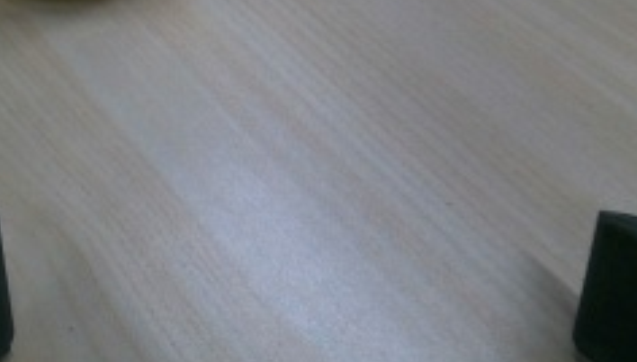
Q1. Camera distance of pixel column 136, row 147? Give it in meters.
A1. 0.145m

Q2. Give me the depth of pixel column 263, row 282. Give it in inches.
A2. 5.2in

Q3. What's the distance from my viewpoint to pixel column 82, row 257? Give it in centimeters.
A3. 13.0cm

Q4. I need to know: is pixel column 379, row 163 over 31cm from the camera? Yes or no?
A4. no

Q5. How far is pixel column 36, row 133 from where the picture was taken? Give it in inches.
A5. 5.7in

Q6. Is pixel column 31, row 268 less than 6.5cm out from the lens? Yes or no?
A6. no

